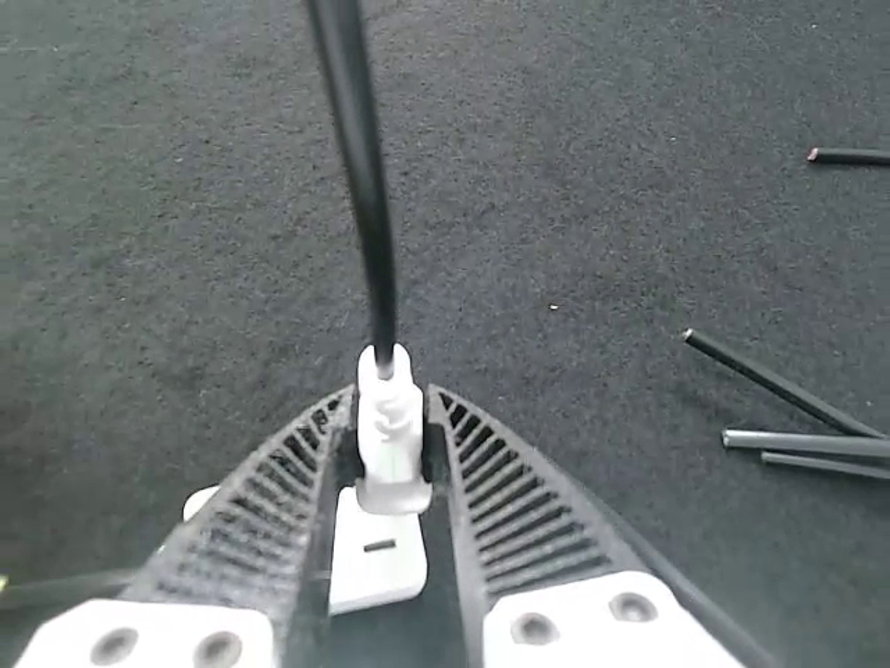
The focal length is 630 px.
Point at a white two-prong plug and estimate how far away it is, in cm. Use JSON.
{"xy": [385, 446], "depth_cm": 12.0}
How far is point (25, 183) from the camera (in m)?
0.203
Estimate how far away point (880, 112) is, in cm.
24.4
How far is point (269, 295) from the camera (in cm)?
18.4
